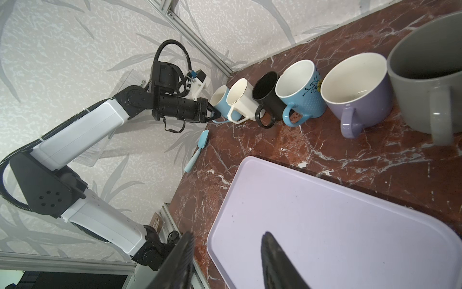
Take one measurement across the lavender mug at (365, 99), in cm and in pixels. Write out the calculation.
True size ~ 11.4 cm
Edges: (344, 60), (378, 123)
Apparent size = sqrt((378 - 344)**2 + (123 - 60)**2) = 72 px
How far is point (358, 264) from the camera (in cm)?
22.5
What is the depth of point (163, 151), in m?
0.784
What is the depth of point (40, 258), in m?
0.584
